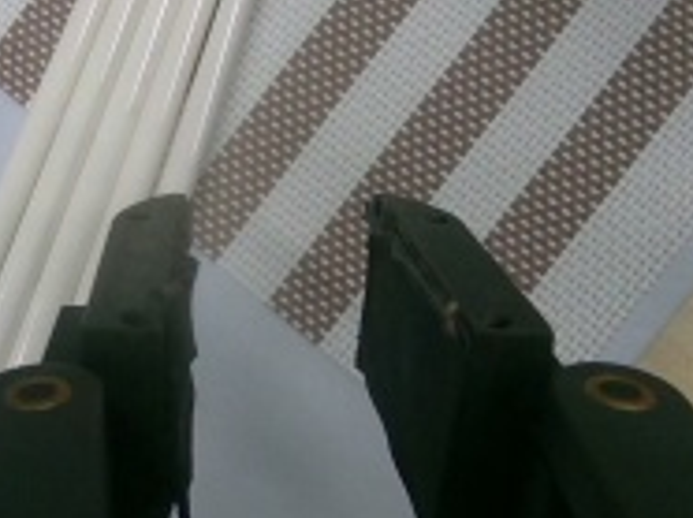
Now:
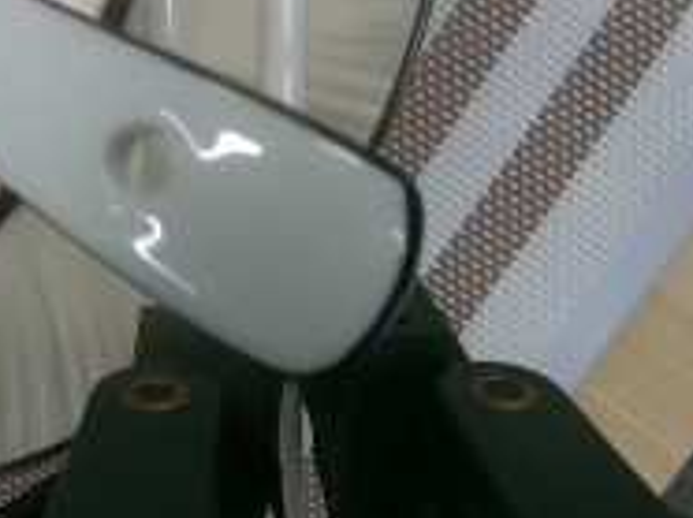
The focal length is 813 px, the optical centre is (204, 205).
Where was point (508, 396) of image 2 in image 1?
on the gripper
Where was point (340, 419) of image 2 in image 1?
on the gripper
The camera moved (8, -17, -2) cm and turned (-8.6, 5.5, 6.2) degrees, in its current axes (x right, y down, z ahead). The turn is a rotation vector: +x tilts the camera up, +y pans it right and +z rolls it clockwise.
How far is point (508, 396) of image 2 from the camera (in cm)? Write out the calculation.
In image 1: it moves with the camera, so can't triangulate
Depth ≈ 7.0 cm
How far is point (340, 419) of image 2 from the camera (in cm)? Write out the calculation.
In image 1: it moves with the camera, so can't triangulate
Depth ≈ 7.7 cm
